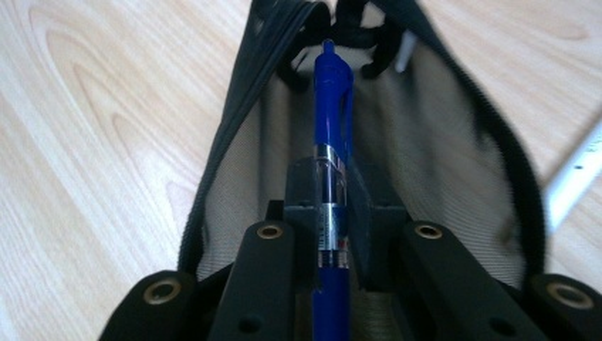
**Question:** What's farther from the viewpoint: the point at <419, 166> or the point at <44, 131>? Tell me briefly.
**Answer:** The point at <44, 131>, I'd say.

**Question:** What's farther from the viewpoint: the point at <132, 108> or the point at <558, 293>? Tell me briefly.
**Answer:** The point at <132, 108>, I'd say.

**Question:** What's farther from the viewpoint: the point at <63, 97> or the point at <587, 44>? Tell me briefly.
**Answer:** The point at <63, 97>, I'd say.

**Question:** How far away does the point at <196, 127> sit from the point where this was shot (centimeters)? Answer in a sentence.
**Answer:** It's about 17.8 centimetres away.

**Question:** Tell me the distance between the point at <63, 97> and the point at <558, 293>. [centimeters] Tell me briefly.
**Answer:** Somewhere around 25.0 centimetres.

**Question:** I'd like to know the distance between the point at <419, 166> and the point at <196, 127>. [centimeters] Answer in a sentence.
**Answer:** It comes to 12.5 centimetres.

